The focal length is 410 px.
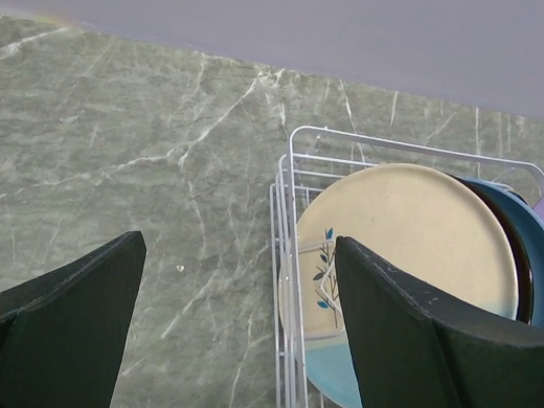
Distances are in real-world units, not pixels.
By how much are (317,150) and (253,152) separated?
85mm

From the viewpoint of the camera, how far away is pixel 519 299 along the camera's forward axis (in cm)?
28.7

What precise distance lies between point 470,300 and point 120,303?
0.26 metres

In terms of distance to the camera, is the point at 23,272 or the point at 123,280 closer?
the point at 123,280

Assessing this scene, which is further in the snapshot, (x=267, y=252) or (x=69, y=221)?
(x=267, y=252)

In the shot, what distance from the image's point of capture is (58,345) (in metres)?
0.09

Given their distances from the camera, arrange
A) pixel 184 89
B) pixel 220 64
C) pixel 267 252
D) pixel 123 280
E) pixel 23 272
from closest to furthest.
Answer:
1. pixel 123 280
2. pixel 23 272
3. pixel 267 252
4. pixel 184 89
5. pixel 220 64

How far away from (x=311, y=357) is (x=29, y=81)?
395mm

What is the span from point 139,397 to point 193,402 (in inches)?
1.84

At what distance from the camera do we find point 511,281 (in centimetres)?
28.6

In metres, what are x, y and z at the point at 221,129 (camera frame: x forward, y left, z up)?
(0.474, 0.059, 0.087)

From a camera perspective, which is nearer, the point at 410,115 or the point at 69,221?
the point at 69,221

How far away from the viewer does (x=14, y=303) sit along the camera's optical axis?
0.08m

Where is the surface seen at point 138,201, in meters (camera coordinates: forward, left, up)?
(0.409, 0.135, 0.003)

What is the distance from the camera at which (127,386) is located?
348 mm

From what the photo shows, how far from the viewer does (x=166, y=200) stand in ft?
1.38

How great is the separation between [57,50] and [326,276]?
37.7 centimetres

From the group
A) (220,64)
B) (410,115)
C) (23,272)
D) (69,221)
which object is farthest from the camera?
(410,115)

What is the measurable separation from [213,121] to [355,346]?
0.39 meters

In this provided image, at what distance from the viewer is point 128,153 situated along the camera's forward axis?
423mm

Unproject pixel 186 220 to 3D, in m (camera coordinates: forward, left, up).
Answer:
(0.420, 0.088, -0.017)

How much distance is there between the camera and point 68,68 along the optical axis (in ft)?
1.42

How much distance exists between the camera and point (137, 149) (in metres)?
0.43
